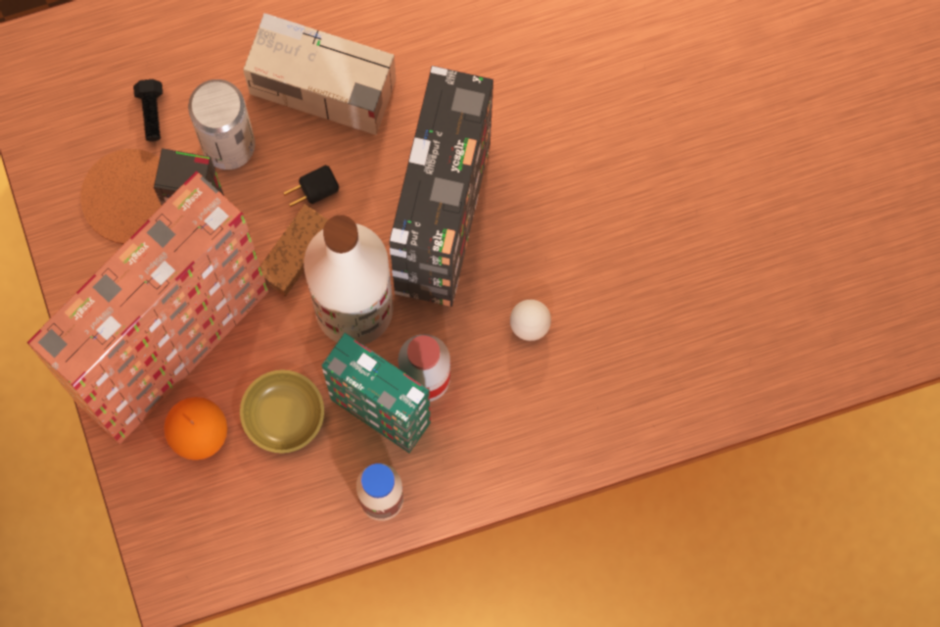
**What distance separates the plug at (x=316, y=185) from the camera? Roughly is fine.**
2.4 m

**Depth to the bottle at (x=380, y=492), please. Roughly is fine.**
2.3 m

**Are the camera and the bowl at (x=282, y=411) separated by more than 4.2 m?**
No

